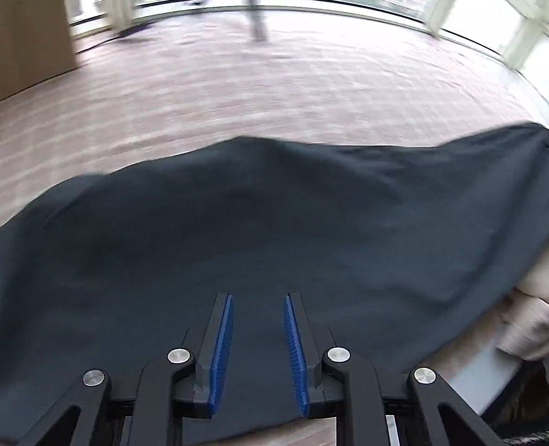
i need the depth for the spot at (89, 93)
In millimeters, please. approximately 323 millimeters
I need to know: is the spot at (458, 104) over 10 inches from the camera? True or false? true
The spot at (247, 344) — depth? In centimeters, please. approximately 18.3 centimeters
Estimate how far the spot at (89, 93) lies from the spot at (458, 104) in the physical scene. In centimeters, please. approximately 71.2 centimeters
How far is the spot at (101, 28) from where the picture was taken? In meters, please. approximately 0.383 meters
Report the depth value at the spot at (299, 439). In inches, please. approximately 6.5 inches
